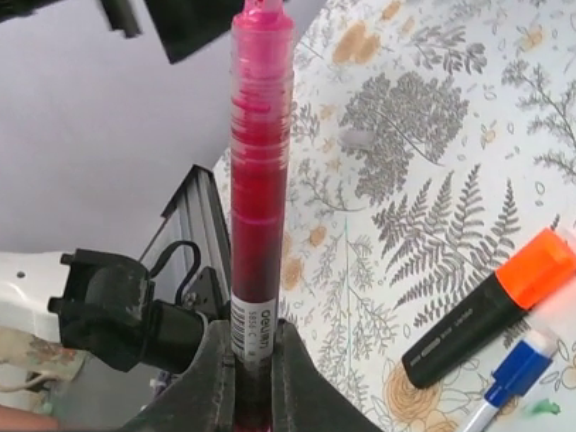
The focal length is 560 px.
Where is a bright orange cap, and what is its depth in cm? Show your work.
Location: (542, 265)
Edges: (508, 295), (567, 245)
Apparent size = √((567 − 508)² + (295 − 245)²) = 77 px
True size ≈ 3.4 cm
Distance from the camera = focal length × true size / apparent size = 560 × 3.4 / 77 = 24.7 cm
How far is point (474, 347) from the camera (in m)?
0.28
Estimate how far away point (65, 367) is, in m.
0.88
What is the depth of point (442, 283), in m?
0.33
